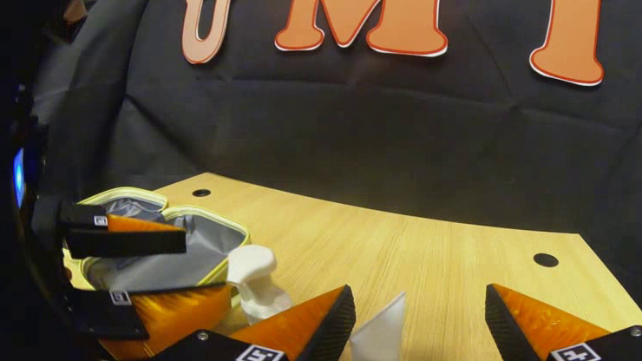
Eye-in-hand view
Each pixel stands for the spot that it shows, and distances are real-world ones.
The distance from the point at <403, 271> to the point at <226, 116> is 0.599 meters.
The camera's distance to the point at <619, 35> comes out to 0.215 meters.
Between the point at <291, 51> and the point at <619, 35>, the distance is 0.681 meters.
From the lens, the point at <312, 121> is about 0.597 meters away.
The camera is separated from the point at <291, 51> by 0.540 meters.
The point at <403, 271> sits 0.416 meters from the camera.
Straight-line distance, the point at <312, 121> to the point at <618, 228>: 0.779 meters.
